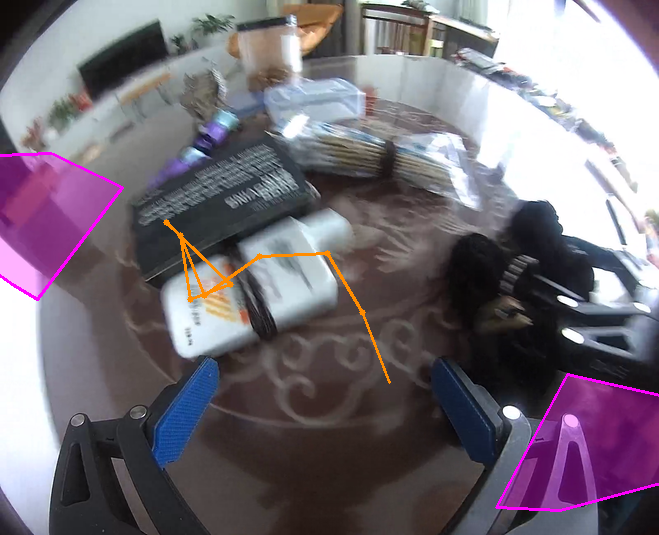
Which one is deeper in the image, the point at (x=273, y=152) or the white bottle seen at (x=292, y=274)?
point at (x=273, y=152)
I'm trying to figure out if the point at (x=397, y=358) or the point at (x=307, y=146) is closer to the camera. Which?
point at (x=397, y=358)
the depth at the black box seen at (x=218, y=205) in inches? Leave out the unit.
5.0
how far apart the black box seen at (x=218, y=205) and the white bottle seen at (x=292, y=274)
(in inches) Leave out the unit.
2.4
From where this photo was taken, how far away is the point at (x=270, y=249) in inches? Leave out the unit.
5.0
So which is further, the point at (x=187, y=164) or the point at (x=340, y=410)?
point at (x=187, y=164)
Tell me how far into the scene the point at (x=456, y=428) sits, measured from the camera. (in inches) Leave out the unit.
3.1
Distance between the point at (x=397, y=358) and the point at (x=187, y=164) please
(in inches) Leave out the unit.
8.3
